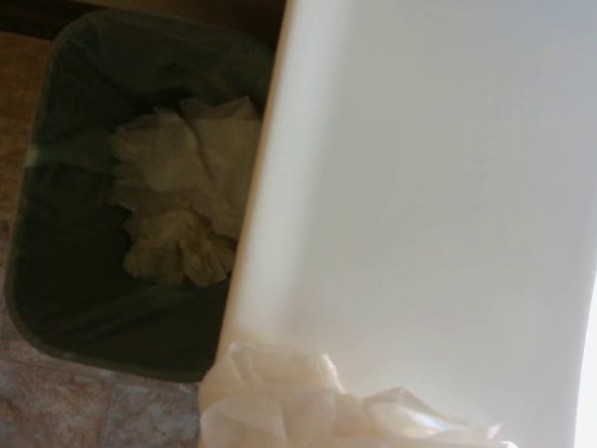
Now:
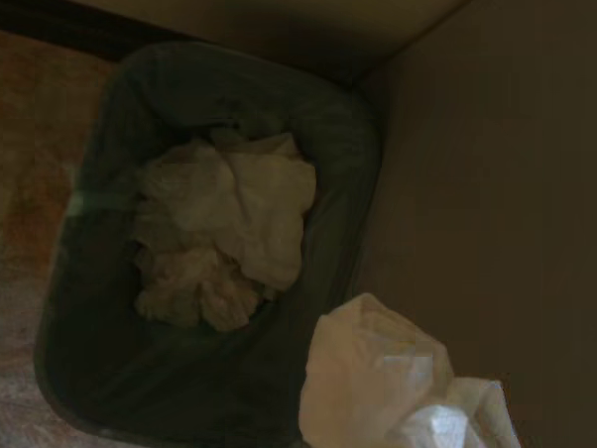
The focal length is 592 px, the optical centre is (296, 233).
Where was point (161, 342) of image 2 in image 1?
[140, 293]
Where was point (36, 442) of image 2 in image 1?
[56, 400]
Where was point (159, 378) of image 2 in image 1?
[127, 318]
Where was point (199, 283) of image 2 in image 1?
[177, 242]
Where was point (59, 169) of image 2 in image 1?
hidden
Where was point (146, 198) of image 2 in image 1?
[120, 164]
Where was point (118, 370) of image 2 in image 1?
[89, 310]
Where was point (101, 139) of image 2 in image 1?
[51, 100]
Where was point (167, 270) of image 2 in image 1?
[149, 231]
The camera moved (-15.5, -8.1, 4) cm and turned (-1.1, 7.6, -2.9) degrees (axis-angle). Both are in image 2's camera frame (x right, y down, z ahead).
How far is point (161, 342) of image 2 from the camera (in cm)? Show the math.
Match in image 1: (140, 293)
Lens distortion: small
Without the rotation = (140, 293) rotated by (1.1, -7.6, 2.9) degrees = (50, 274)
Shift in x = 50 - 161 = -111 px
Pixels from centre = 50 - 296 = -246 px
Depth = (focal length * move right - pixels from centre * move ahead) / shift = (592 * (-15.5) - (-246) * 4) / (-111) = (-9176 - (-984)) / (-111) = -8192 / (-111) = 73.8 cm
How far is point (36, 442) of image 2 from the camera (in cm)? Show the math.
Match in image 1: (56, 400)
Lens distortion: small
Without the rotation = (56, 400) rotated by (1.1, -7.6, 2.9) degrees = (-48, 383)
Shift in x = -48 - 36 = -84 px
Pixels from centre = -48 - 296 = -344 px
Depth = (focal length * move right - pixels from centre * move ahead) / shift = (592 * (-15.5) - (-344) * 4) / (-84) = (-9176 - (-1376)) / (-84) = -7800 / (-84) = 92.9 cm
